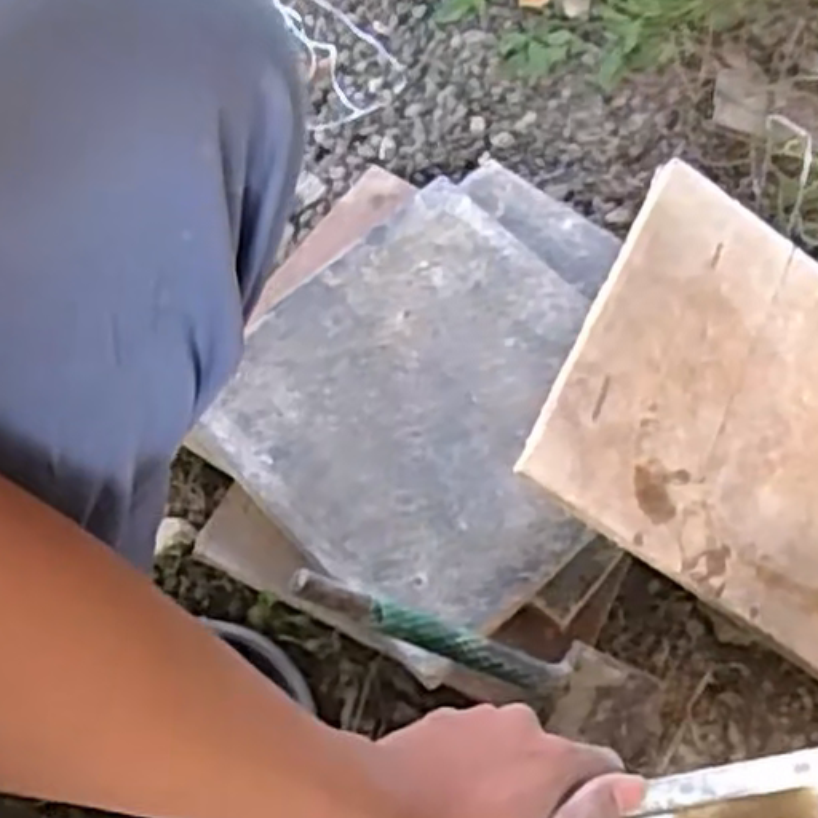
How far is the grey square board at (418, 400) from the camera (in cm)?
67.9
